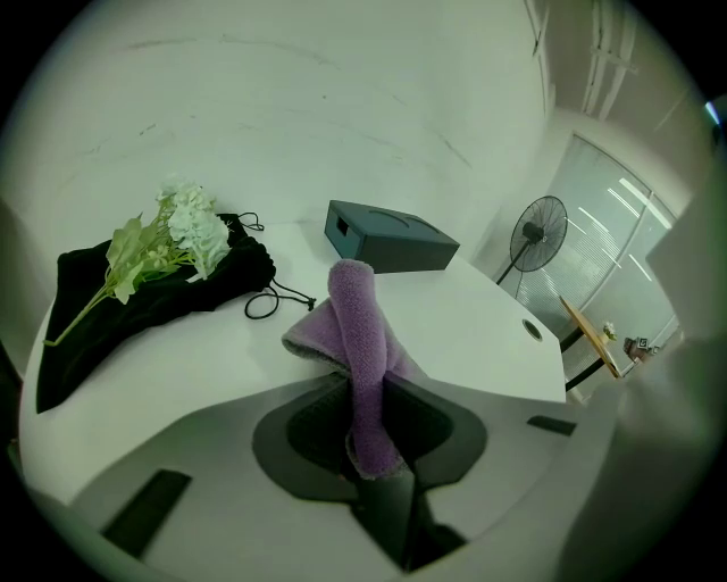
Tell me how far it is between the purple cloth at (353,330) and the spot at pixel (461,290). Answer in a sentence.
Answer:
A straight line from the purple cloth at (353,330) to the spot at pixel (461,290) would be 30.5 centimeters long.
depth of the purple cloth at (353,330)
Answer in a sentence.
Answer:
The purple cloth at (353,330) is at a depth of 9.8 centimeters.
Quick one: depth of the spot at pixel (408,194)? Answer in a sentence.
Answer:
From the lens, the spot at pixel (408,194) is about 48.1 centimeters away.
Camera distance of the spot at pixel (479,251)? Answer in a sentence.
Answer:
The spot at pixel (479,251) sits 175.1 centimeters from the camera.
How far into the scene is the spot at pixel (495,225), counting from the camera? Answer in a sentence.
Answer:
Looking through the camera, the spot at pixel (495,225) is about 150.2 centimeters away.
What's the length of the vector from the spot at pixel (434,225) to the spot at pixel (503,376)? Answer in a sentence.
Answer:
The estimated distance from the spot at pixel (503,376) to the spot at pixel (434,225) is 67.8 centimeters.
